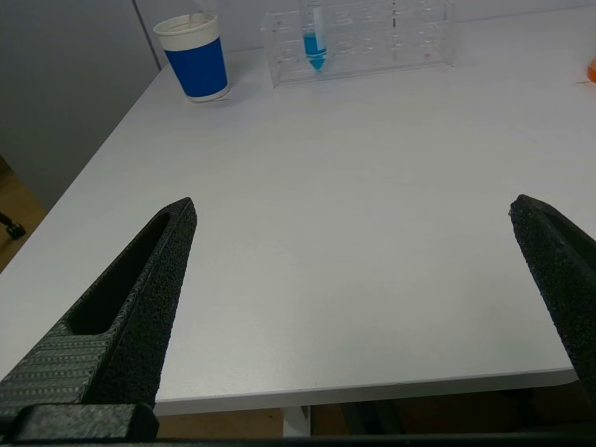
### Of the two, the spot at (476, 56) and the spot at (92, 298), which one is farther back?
spot at (476, 56)

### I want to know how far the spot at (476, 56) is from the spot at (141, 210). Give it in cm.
44.0

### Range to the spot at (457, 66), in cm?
48.4

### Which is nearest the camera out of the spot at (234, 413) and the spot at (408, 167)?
spot at (234, 413)

